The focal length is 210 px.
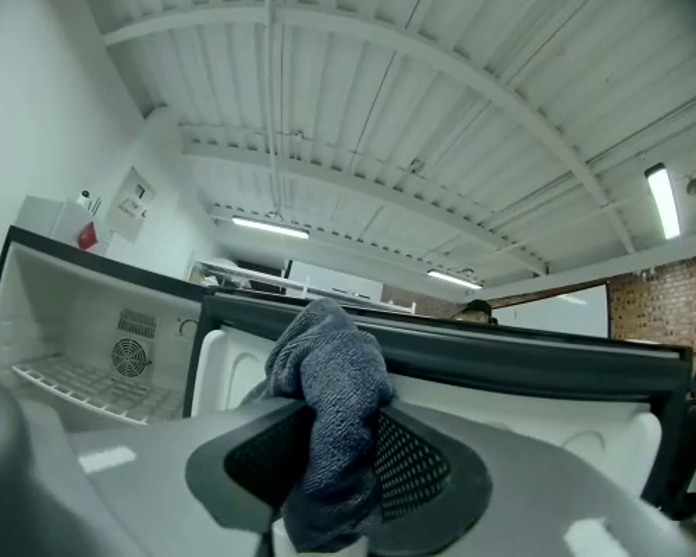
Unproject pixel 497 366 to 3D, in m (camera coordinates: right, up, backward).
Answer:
(0.071, -0.041, -0.082)

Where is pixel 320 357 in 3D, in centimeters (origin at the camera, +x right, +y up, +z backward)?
(-1.3, -3.6, -9.2)

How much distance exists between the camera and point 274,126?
5.771ft

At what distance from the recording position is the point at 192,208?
2.733 meters

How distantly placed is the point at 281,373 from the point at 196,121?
9.297 ft

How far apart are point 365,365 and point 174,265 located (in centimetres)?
358.3

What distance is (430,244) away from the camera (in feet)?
10.865

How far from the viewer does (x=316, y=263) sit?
395.6 centimetres

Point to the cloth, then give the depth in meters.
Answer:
(330, 390), 0.083 meters

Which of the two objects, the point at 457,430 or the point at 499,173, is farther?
the point at 499,173

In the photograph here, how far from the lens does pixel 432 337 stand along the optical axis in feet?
0.325

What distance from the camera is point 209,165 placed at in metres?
2.354

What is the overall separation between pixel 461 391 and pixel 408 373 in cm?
3.0

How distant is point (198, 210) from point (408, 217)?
328.1cm

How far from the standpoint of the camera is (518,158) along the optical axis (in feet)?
4.757

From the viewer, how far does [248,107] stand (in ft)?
5.133

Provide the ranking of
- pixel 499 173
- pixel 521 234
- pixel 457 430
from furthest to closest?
pixel 521 234
pixel 499 173
pixel 457 430

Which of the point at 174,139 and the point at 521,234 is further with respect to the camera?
the point at 521,234
